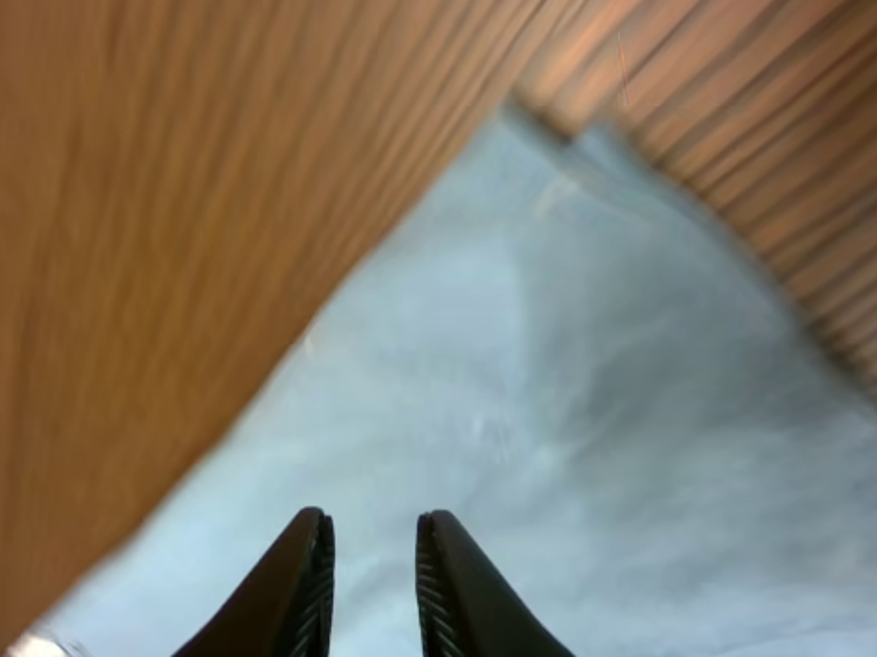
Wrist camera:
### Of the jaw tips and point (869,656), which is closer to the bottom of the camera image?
Point (869,656)

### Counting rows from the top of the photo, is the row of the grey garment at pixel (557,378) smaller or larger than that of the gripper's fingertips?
Smaller

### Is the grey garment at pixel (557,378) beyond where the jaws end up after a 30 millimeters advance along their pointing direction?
Yep

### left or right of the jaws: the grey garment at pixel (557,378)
right

